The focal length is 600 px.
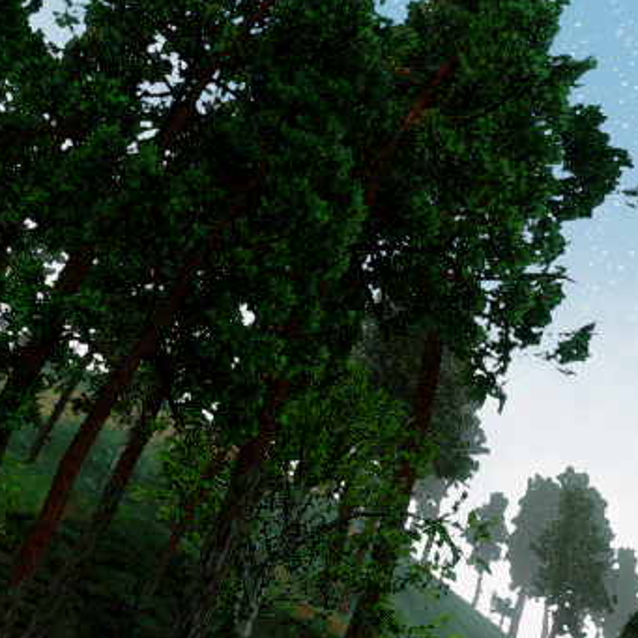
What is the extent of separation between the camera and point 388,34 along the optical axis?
21.8m

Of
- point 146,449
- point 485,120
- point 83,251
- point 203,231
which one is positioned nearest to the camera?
point 203,231

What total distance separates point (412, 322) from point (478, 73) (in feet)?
37.4

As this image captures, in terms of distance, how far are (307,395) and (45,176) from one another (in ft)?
47.3

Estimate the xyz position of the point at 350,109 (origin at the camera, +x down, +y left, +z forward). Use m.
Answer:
(-7.05, -1.06, 19.46)

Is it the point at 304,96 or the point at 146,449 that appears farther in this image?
the point at 146,449

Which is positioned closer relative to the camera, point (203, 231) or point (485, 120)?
point (203, 231)

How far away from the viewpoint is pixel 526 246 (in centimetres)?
2581

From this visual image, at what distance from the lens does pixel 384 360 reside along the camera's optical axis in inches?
2636

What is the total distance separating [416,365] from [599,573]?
37100mm

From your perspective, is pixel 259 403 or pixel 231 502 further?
pixel 231 502

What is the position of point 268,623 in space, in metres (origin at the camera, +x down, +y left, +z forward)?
(19.62, 3.70, 43.35)

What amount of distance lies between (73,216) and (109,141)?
3432 millimetres

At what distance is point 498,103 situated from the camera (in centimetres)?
2429

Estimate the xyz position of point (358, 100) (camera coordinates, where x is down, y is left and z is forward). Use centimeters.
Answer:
(-736, -131, 1944)

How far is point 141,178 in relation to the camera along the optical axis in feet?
44.6

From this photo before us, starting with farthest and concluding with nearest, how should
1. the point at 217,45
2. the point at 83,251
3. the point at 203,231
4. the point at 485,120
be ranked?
the point at 485,120 → the point at 217,45 → the point at 83,251 → the point at 203,231

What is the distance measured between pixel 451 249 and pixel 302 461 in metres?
11.3

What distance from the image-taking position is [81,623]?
32.7m

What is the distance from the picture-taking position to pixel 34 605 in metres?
31.0

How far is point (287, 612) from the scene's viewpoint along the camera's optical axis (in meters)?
45.7

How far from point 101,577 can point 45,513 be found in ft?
79.5

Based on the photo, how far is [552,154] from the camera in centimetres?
2740
